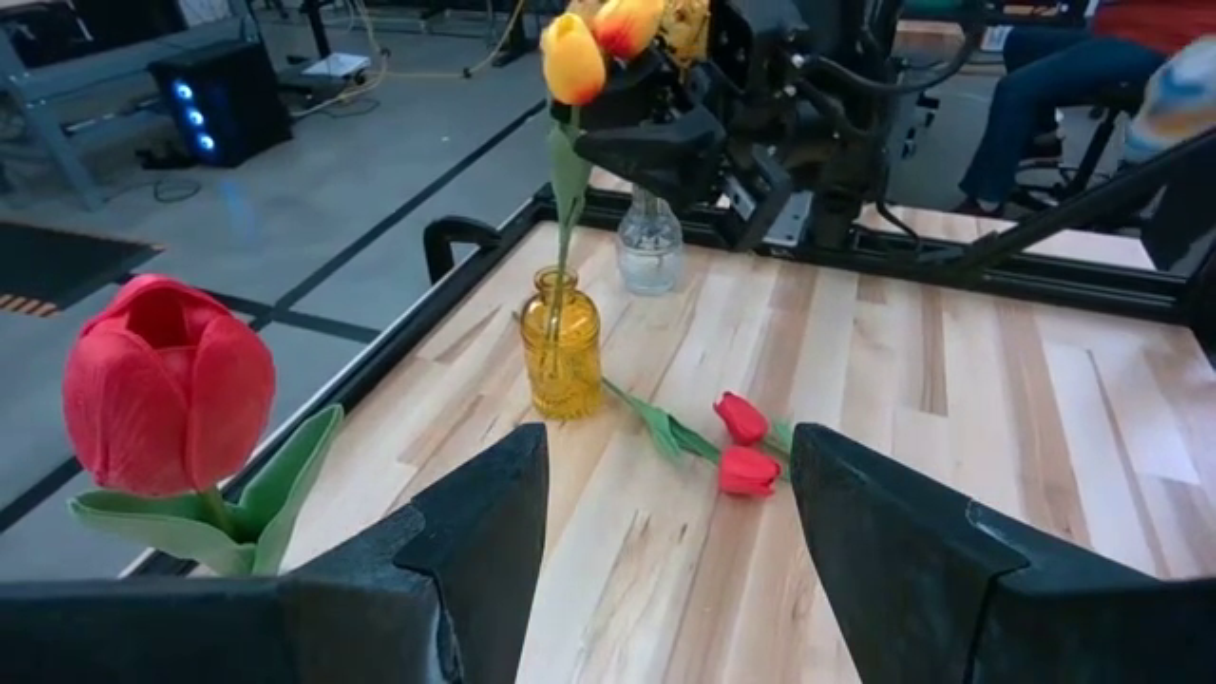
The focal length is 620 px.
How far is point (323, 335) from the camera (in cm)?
203.8
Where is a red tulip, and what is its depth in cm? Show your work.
Location: (171, 367)
Opposite edges: (117, 489), (212, 299)
Size in the image = sqrt((212 - 117)**2 + (489 - 299)**2) = 212 px
Physical size ~ 3.7 cm
Distance = focal length * physical size / size in the image = 620 * 3.7 / 212 = 10.8 cm
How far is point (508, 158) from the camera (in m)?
3.178
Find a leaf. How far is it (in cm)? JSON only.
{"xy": [162, 523], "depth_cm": 14.4}
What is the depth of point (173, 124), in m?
3.171
